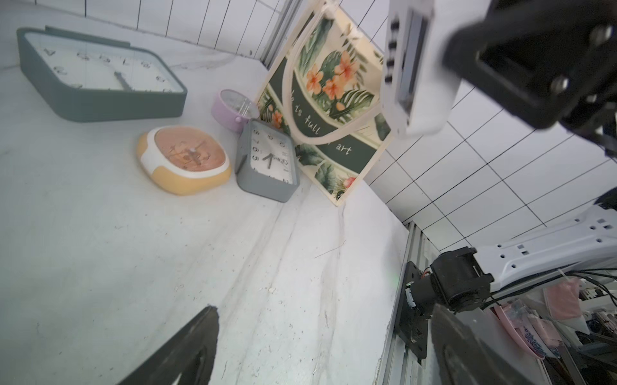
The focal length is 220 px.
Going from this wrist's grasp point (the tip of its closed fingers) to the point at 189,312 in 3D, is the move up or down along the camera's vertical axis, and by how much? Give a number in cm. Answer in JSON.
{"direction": "down", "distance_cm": 6.1}

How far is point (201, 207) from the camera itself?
0.947 feet

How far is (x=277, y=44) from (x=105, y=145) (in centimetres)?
64.1

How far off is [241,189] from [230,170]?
0.041m

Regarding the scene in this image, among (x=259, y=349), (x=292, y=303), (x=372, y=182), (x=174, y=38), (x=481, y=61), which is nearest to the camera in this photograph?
(x=481, y=61)

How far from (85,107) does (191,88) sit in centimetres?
19.8

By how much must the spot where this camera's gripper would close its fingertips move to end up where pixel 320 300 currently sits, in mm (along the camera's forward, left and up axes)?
(224, -1, -97)

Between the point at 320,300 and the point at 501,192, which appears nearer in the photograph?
the point at 320,300

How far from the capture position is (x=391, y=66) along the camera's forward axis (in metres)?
0.141

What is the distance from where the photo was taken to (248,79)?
1.922 feet

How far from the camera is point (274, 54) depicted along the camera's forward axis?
75.1cm

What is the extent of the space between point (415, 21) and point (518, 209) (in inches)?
26.23

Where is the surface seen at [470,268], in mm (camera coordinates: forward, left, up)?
(368, -256, -119)

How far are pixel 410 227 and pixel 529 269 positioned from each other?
34.0 cm

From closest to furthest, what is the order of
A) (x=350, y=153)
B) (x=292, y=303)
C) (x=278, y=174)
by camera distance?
(x=292, y=303) < (x=278, y=174) < (x=350, y=153)

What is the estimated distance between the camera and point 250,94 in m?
0.544

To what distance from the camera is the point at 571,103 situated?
10.5cm

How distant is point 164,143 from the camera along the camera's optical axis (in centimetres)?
26.6

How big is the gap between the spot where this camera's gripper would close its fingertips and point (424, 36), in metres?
0.139

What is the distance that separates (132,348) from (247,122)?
0.338m

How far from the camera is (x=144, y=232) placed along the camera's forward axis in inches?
9.11

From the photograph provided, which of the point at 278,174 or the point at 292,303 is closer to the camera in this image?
the point at 292,303

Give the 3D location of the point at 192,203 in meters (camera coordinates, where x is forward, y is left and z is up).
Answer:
(0.283, 0.166, -0.013)

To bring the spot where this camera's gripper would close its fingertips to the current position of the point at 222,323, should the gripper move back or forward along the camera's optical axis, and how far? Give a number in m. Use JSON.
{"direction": "forward", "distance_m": 0.133}

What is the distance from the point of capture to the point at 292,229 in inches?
14.53

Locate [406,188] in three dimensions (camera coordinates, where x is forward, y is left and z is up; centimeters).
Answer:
(68.9, -27.8, 1.5)

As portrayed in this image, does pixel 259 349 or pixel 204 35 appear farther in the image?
pixel 204 35
